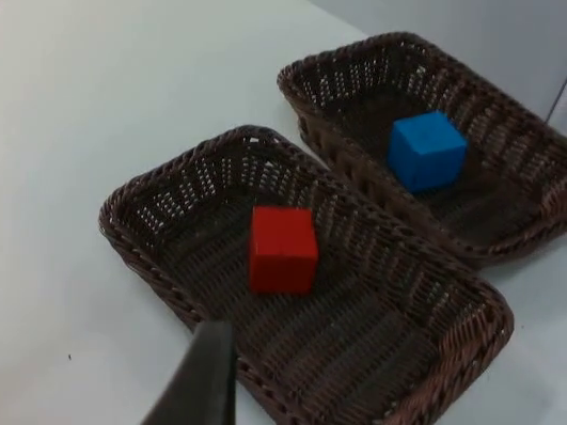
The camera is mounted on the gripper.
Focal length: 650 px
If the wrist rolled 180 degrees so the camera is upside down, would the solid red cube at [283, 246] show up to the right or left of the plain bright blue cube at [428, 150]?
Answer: Right
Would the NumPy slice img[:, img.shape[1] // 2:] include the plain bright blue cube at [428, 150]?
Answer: Yes
